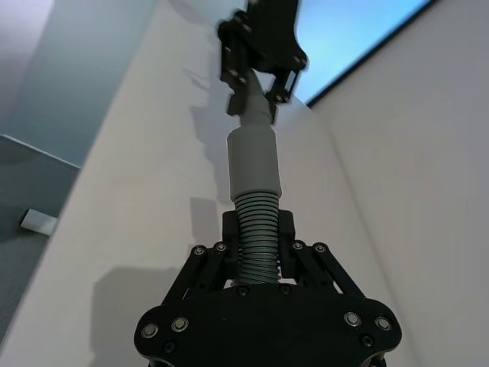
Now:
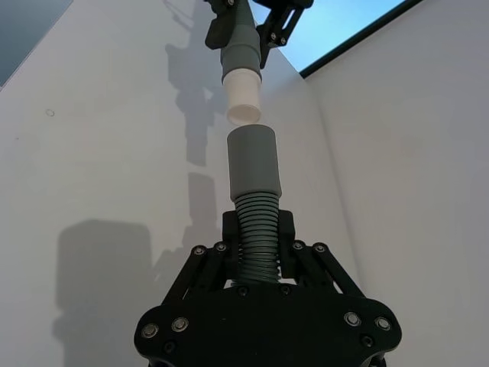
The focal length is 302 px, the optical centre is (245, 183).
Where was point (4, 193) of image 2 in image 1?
[95, 246]
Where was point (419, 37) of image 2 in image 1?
[413, 57]
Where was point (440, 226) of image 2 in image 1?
[461, 233]
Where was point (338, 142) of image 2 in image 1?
[351, 163]
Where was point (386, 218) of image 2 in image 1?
[408, 230]
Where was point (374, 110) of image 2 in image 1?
[380, 129]
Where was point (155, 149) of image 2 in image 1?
[192, 197]
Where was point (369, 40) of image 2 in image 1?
[367, 65]
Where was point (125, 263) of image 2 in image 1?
hidden
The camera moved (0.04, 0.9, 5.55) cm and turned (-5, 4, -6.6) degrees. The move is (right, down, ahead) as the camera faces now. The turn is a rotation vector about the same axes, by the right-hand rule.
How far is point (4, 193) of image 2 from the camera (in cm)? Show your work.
Match in image 1: (95, 246)
Lens distortion: small
Without the rotation = (95, 246) rotated by (5, -4, 6.6) degrees = (65, 202)
Shift in x = 65 - 4 = 61 px
Pixels from centre = 65 - 245 = -180 px
Depth = (focal length * move right - pixels from centre * move ahead) / shift = (302 * 0.04 - (-180) * 5.55) / 61 = (12.08 - (-999)) / 61 = 1011.08 / 61 = 16.6 cm
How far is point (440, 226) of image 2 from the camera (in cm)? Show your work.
Match in image 1: (461, 233)
Lens distortion: small
Without the rotation = (461, 233) rotated by (5, -4, 6.6) degrees = (423, 226)
Shift in x = 423 - 440 = -17 px
Pixels from centre = 423 - 245 = 178 px
Depth = (focal length * move right - pixels from centre * move ahead) / shift = (302 * 0.04 - 178 * 5.55) / (-17) = (12.08 - 987.9) / (-17) = -975.82 / (-17) = 57.4 cm
